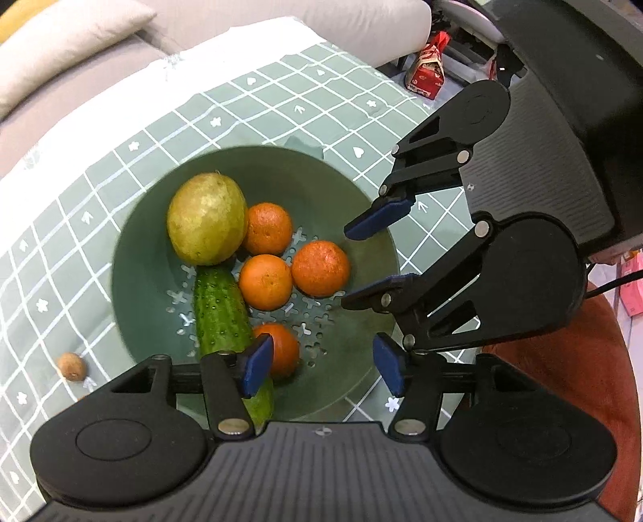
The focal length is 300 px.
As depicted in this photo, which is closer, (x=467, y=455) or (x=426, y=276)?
(x=467, y=455)

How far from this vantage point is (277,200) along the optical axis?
254mm

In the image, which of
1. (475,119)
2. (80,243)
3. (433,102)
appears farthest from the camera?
(433,102)

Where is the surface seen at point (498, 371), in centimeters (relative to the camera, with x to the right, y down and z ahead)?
(5.7, 3.3, 8.0)

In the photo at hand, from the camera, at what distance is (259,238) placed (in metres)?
0.238

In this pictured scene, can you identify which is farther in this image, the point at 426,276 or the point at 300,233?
the point at 300,233

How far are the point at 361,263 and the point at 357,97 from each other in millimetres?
277

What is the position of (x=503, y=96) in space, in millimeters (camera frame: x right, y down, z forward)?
(84, -79, 103)

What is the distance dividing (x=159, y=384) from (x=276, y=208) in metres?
0.189

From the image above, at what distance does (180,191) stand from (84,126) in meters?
0.296

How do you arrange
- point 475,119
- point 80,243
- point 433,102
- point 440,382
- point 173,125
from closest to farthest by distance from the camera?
point 440,382, point 475,119, point 80,243, point 173,125, point 433,102

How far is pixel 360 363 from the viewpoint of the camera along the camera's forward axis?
186 mm

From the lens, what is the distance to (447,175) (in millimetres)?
136

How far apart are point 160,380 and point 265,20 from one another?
2.178ft

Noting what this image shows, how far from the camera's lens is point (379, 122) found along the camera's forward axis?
36.3 centimetres

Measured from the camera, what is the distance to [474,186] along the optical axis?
4.47 inches

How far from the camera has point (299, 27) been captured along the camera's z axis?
0.444 meters

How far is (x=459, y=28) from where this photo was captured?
1.203m

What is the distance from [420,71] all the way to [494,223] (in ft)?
3.945

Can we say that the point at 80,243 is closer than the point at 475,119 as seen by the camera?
No

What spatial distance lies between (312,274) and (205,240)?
0.085 m

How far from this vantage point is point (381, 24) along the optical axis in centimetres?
68.7

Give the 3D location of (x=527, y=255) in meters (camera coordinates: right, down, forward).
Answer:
(0.073, -0.004, 0.088)
